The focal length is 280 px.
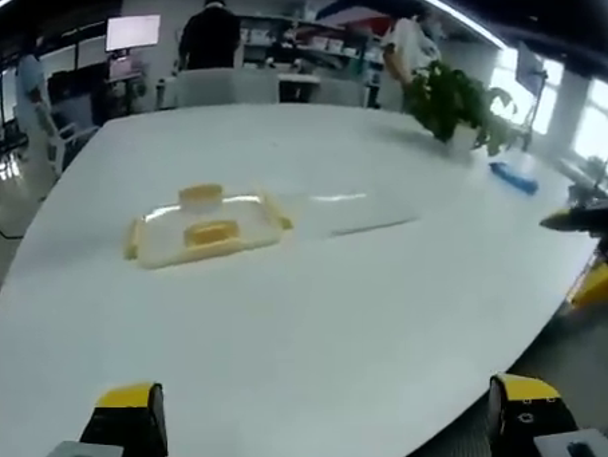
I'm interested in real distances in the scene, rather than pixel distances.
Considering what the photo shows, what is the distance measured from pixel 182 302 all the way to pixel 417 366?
0.718ft

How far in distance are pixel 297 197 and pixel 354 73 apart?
4297 mm

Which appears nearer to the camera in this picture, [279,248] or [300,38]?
[279,248]

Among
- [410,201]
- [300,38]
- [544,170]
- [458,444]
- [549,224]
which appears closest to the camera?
[458,444]

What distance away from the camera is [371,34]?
12.212ft

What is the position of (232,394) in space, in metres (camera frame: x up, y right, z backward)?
(-0.119, -0.055, -0.176)

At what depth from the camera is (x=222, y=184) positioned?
0.444 metres

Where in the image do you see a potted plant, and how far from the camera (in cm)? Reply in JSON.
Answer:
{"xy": [461, 102], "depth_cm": 67.5}

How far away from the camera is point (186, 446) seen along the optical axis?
136 millimetres

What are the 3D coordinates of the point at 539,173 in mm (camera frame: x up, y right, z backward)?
(297, 1125, -1008)

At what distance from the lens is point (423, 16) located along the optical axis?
1.284 metres

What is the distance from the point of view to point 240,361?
0.202 meters

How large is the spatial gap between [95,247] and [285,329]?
0.264 meters

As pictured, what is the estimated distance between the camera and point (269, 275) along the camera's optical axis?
28.6cm

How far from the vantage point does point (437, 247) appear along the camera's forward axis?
35.9cm

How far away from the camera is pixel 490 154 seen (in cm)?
77.8

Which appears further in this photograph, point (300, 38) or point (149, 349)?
point (300, 38)

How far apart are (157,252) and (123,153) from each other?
0.427m
